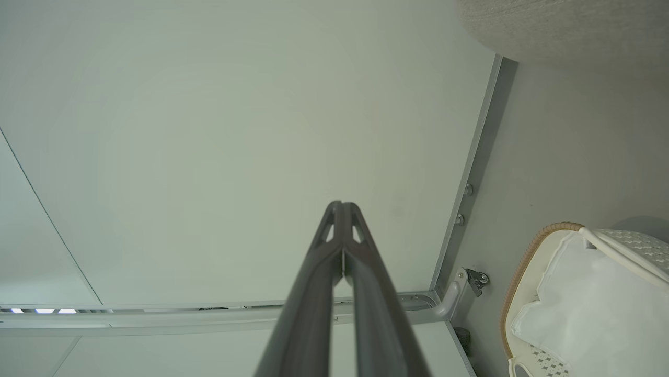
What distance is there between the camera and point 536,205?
22.09 inches

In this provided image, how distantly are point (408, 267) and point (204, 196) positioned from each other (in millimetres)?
675

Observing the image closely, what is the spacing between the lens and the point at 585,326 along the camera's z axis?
39.0 cm

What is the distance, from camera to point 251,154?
0.637 meters

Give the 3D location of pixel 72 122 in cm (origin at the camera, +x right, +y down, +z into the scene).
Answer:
(-60.0, -14.8, 55.7)

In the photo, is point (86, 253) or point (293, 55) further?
point (86, 253)

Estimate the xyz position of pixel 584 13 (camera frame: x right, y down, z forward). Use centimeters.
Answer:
(16.8, -11.7, 16.1)

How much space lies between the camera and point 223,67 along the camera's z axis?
544 mm

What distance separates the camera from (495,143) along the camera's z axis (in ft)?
2.261

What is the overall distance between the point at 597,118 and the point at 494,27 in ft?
1.135

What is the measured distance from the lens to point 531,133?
569mm

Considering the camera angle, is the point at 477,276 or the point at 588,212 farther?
the point at 477,276

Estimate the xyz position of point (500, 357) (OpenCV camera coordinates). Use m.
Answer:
(0.446, 0.459, 0.668)

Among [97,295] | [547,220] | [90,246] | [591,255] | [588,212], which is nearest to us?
[591,255]

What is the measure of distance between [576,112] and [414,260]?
58.1 centimetres

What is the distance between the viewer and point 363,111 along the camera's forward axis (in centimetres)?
61.5

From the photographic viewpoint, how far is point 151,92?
54.9 centimetres

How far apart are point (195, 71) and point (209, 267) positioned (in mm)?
562

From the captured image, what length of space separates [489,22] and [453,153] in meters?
0.465

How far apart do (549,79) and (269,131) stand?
62.1 centimetres

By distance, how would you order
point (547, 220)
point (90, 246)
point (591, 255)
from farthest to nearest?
point (90, 246), point (547, 220), point (591, 255)

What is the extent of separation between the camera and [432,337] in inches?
29.79

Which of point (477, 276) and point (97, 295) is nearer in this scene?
point (477, 276)
